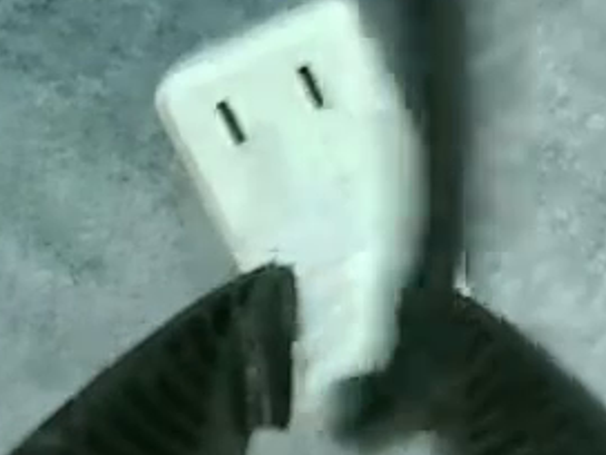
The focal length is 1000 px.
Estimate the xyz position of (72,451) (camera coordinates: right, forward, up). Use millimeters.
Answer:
(-21, 97, -20)

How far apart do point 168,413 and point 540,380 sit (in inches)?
1.49

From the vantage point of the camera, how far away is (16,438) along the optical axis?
5.66 inches

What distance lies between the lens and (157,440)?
0.099 metres

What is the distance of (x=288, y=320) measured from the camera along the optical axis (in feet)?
0.411

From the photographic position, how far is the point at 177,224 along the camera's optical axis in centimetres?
12.8

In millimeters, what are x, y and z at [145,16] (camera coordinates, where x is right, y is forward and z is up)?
(-18, 116, 24)

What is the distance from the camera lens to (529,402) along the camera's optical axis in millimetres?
102

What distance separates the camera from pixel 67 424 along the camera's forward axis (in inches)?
3.94

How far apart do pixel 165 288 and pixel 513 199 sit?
1.79 inches

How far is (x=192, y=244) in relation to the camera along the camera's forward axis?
0.129m

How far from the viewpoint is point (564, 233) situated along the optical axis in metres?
0.124

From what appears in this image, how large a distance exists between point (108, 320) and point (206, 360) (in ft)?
0.093

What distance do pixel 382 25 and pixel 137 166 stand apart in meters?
0.035

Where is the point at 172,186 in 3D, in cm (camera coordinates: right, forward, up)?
(-1.6, 12.6, 0.5)

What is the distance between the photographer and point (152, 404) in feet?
0.339
